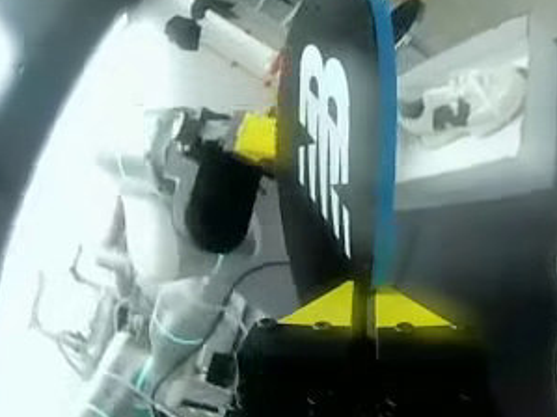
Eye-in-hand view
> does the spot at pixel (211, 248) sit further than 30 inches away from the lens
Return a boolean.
false
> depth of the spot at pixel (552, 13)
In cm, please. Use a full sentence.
The estimated depth of the spot at pixel (552, 13) from the camera is 145 centimeters.
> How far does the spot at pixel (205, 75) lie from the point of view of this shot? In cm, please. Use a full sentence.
The spot at pixel (205, 75) is at a depth of 462 centimeters.
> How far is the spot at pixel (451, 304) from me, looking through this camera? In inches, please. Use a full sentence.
The camera sees the spot at pixel (451, 304) at a depth of 23 inches.
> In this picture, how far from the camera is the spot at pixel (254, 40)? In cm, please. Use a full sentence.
The distance from the camera to the spot at pixel (254, 40) is 462 centimeters.
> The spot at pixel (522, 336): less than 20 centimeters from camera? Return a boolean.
false
